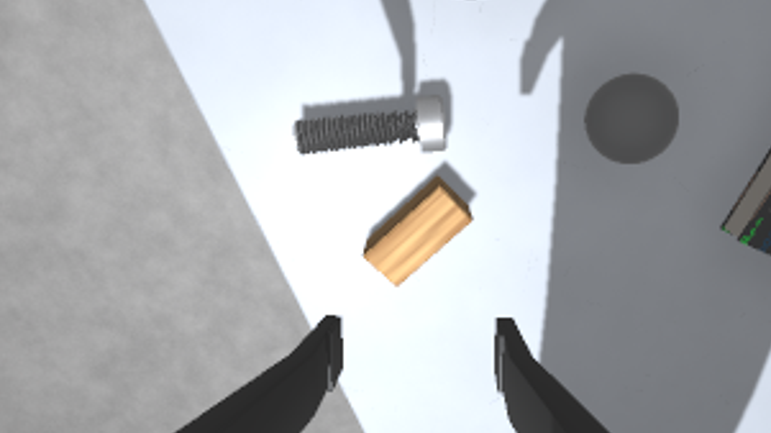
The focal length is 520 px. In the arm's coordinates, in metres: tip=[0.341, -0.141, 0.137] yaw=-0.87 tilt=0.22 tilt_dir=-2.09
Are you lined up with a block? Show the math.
Block: at (416, 231)
Where the gripper would land: (415, 186)
Gap right in the picture ≈ -0.001 m
Gap up in the picture ≈ -0.019 m
Picture right, in the arm's axes = (cos(yaw), sin(yaw)) = (cos(-0.87), sin(-0.87)) = (0.645, -0.764)
Picture up, in the arm's axes = (-sin(yaw), cos(yaw)) = (0.764, 0.645)
Move = gap right · picture right + gap up · picture up = -0.001 · (0.645, -0.764) + (-0.019) · (0.764, 0.645) = (-0.015, -0.011) m
Target = tip + move = (0.341, -0.141) + (-0.015, -0.011) = (0.326, -0.152) m
Distance to move = √((-0.015)² + (-0.011)²) = 0.019 m
Lined up (within 0.02 m)? 0.019 < 0.02, so yes
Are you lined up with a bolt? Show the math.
Bolt: at (375, 129)
Where the gripper would land: (415, 186)
Gap right in the picture ≈ -0.022 m
Gap up in the picture ≈ 0.039 m
Picture right, in the arm's axes = (cos(yaw), sin(yaw)) = (cos(-0.87), sin(-0.87)) = (0.645, -0.764)
Picture up, in the arm's axes = (-sin(yaw), cos(yaw)) = (0.764, 0.645)
Move = gap right · picture right + gap up · picture up = -0.022 · (0.645, -0.764) + 0.039 · (0.764, 0.645) = (0.016, 0.042) m
Target = tip + move = (0.341, -0.141) + (0.016, 0.042) = (0.357, -0.099) m
Distance to move = √(0.016² + 0.042²) = 0.045 m
Lined up (within 0.02 m)? 0.045 ≥ 0.02, so no
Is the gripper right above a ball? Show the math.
Ball: at (631, 119)
Where the gripper would land: (415, 186)
Gap right in the picture ≈ 0.109 m
Gap up in the picture ≈ 0.050 m
Picture right, in the arm's axes = (cos(yaw), sin(yaw)) = (cos(-0.87), sin(-0.87)) = (0.645, -0.764)
Picture up, in the arm's axes = (-sin(yaw), cos(yaw)) = (0.764, 0.645)
Move = gap right · picture right + gap up · picture up = 0.109 · (0.645, -0.764) + 0.050 · (0.764, 0.645) = (0.109, -0.051) m
Target = tip + move = (0.341, -0.141) + (0.109, -0.051) = (0.450, -0.192) m
Distance to move = √(0.109² + (-0.051)²) = 0.120 m
Lined up (within 0.02 m)? 0.120 ≥ 0.02, so no
